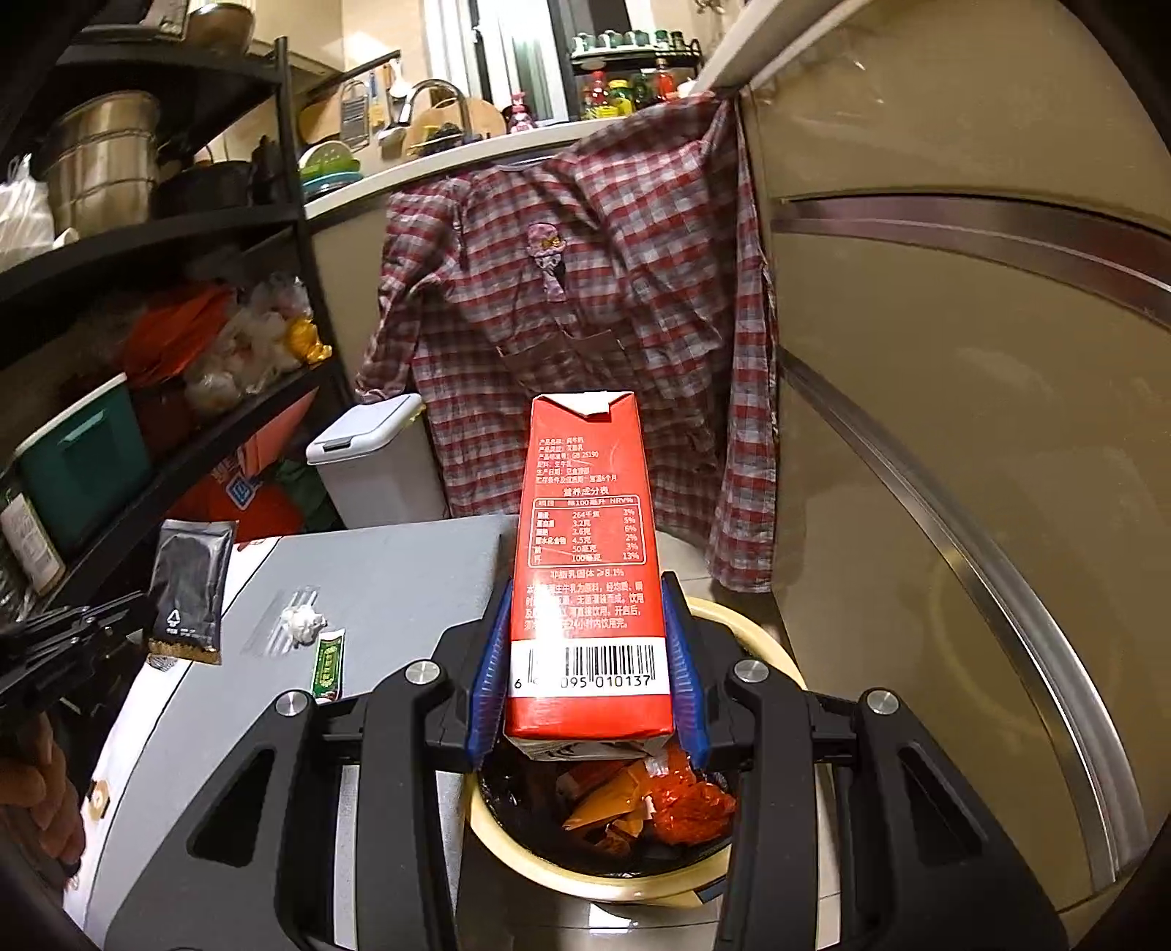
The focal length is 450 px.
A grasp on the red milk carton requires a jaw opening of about 3.6 centimeters.
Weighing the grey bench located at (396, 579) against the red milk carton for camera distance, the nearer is the red milk carton.
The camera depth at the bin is 21.6 centimeters.
